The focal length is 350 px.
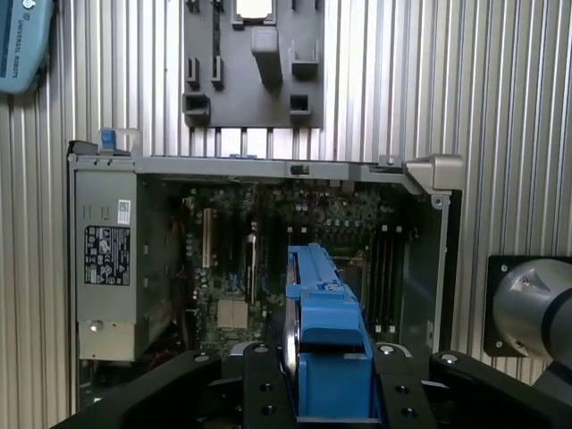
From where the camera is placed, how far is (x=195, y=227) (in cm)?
51.1

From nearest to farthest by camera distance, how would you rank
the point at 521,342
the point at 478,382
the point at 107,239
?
the point at 478,382 → the point at 107,239 → the point at 521,342

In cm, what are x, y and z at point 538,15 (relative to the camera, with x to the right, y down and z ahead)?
(37.0, -29.6, 51.3)

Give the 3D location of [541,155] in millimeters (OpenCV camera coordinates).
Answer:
(384, -93, 525)

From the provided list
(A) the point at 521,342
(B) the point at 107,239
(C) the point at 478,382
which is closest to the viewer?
(C) the point at 478,382

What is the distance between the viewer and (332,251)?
20.08 inches

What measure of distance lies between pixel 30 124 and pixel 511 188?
744mm

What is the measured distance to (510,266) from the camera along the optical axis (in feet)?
1.737

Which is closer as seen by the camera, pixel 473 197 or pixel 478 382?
pixel 478 382

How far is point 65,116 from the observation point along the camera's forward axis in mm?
531

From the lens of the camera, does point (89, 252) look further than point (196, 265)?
No

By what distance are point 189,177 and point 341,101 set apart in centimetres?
26.1

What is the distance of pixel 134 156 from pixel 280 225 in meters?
0.222

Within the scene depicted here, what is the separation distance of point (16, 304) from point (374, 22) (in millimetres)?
710

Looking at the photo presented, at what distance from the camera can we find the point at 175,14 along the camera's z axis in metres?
0.519

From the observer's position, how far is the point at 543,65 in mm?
517

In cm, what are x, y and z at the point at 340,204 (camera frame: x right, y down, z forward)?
(7.7, -1.8, 50.7)

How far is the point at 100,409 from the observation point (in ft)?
0.251

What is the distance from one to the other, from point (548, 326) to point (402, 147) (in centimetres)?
30.3

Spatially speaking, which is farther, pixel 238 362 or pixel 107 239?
pixel 107 239

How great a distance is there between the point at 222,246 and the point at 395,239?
0.252 metres

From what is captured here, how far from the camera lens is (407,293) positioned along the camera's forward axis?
49.4cm

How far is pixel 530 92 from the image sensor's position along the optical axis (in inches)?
20.44
